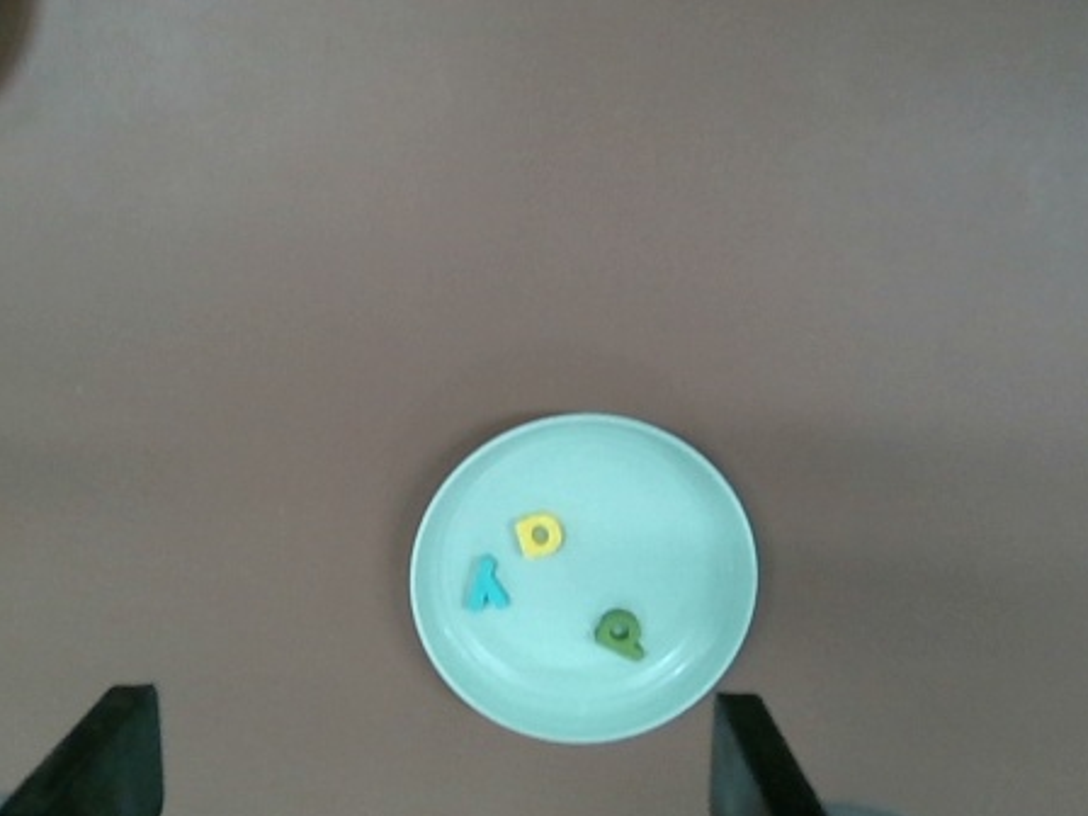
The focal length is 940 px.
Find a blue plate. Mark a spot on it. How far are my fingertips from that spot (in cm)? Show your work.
Where the fingertips would meet: at (444, 712), depth ≈ 16.4 cm
Blue plate: at (593, 639), depth ≈ 56.7 cm
Forward = object depth − fingertip depth = 56.7 − 16.4 = 40.3 cm
Right of the fingertips ≈ 6.4 cm
Down from the fingertips ≈ 10.3 cm
Total distance = √(forward² + right² + down²) = √(40.3² + 6.4² + 10.3²) = 42.1 cm
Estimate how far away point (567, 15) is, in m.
0.51
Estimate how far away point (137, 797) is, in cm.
14.2
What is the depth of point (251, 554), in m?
0.56
